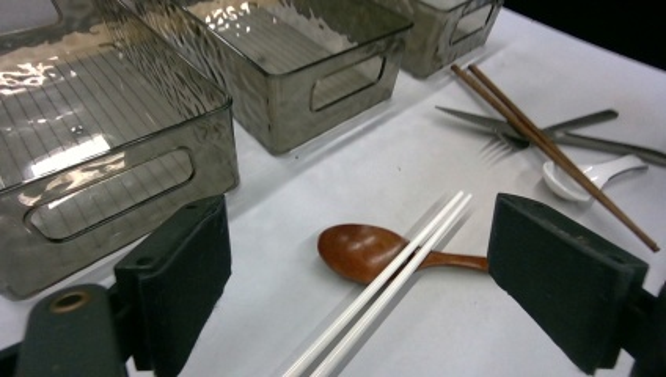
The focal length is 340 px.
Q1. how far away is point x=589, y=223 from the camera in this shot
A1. 27.0 centimetres

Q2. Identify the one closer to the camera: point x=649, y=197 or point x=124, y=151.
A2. point x=124, y=151

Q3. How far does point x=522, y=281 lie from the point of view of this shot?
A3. 8.2 centimetres

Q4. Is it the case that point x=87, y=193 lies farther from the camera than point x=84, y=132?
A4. no

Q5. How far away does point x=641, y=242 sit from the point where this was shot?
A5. 26.3 centimetres

